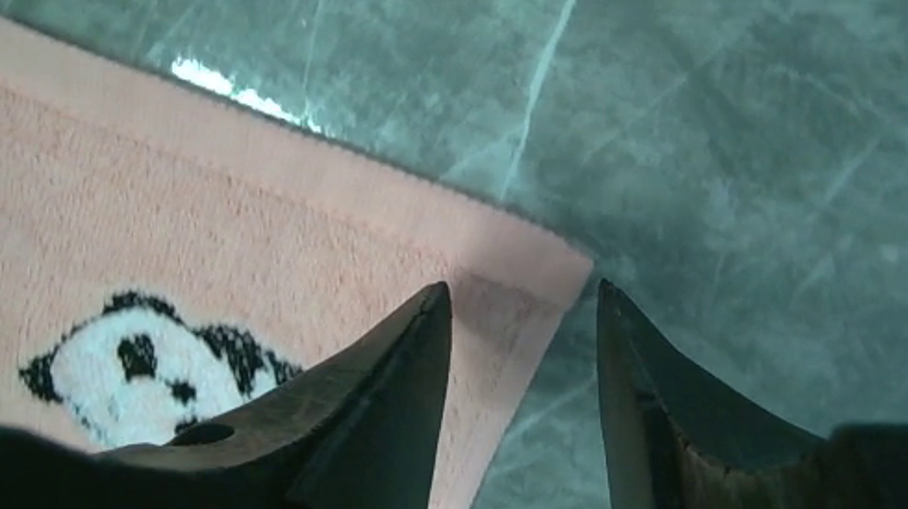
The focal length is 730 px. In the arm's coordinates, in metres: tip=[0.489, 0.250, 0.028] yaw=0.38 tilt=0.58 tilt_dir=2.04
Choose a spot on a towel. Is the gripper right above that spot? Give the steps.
Towel: at (158, 250)
Where the gripper would land: (524, 284)
Gap right in the picture ≈ -0.080 m
Gap up in the picture ≈ 0.007 m
Picture right, in the arm's axes = (cos(yaw), sin(yaw)) = (cos(0.38), sin(0.38)) = (0.929, 0.371)
Picture up, in the arm's axes = (-sin(yaw), cos(yaw)) = (-0.371, 0.929)
Move = gap right × picture right + gap up × picture up = -0.080 × (0.929, 0.371) + 0.007 × (-0.371, 0.929) = (-0.077, -0.023) m
Goal = tip + move = (0.489, 0.250) + (-0.077, -0.023) = (0.412, 0.227) m
Length of the move = √((-0.077)² + (-0.023)²) = 0.080 m
Lined up (within 0.02 m)? 0.080 ≥ 0.02, so no
